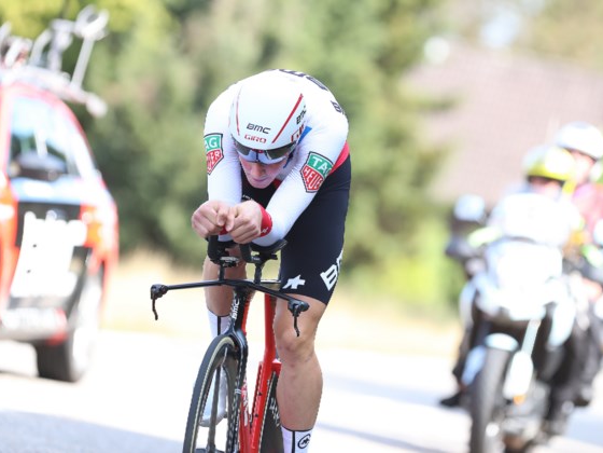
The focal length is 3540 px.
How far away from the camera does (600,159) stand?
886 inches

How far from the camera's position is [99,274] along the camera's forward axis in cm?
2286

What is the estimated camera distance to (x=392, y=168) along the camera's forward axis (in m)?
72.2

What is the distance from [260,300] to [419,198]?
2613cm

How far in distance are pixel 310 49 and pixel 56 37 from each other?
1611 inches

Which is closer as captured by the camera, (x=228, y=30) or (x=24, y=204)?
(x=24, y=204)

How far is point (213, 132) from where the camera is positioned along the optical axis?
12743mm

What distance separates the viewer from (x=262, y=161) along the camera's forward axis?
40.2ft

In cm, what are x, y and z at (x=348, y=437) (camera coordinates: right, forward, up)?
(28, 2119, -126)

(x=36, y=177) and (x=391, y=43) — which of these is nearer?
(x=36, y=177)

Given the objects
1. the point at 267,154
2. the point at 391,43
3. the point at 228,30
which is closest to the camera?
the point at 267,154

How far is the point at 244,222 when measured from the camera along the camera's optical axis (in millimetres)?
11477

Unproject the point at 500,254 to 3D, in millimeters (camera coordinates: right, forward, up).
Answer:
(1102, 19652, -152)

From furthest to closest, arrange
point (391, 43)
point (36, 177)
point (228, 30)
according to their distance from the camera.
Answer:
point (391, 43), point (228, 30), point (36, 177)

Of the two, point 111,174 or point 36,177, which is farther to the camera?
point 111,174

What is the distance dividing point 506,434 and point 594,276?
2.07 m

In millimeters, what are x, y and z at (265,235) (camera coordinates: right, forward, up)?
(-122, 12008, -31)

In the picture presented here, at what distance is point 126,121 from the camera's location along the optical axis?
194 ft

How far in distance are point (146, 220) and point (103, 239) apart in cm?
3939

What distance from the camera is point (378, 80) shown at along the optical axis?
71995mm

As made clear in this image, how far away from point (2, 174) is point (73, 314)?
1.99m

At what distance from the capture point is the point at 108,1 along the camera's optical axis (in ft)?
137

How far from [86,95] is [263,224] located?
11397mm
